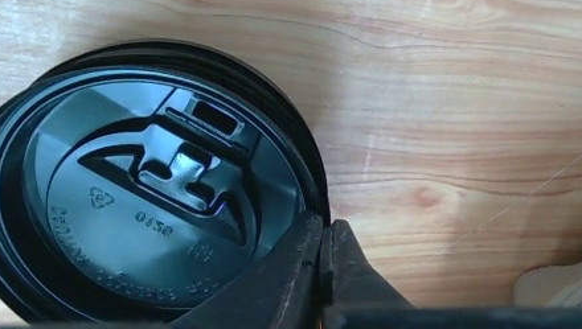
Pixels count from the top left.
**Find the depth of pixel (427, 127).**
18 cm

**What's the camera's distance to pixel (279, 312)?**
8 cm

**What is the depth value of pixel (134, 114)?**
15 cm

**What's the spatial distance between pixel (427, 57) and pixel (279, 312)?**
11 cm

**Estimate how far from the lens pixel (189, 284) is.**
17 cm

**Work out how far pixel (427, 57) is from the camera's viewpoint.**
17 cm

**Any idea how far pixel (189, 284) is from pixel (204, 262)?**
1 cm

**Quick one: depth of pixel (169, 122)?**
15 cm

